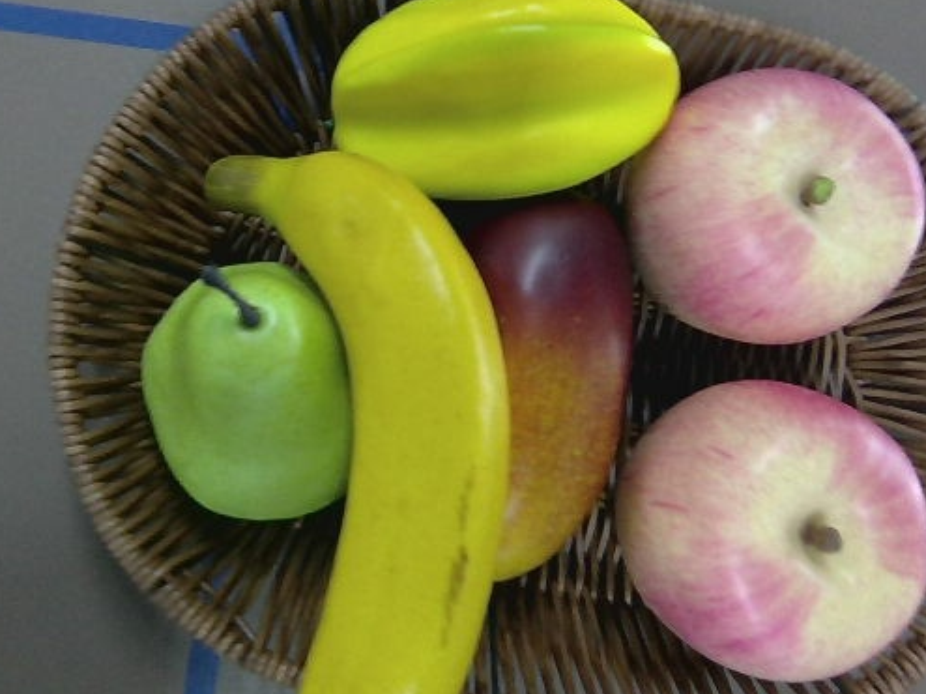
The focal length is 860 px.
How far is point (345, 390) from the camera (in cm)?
20.0
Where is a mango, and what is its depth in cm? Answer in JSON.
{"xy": [558, 360], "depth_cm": 21.3}
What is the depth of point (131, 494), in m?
0.231
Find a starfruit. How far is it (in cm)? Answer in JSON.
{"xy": [506, 86], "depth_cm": 21.9}
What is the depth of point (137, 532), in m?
0.228
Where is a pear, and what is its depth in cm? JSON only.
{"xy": [247, 406], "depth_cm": 20.0}
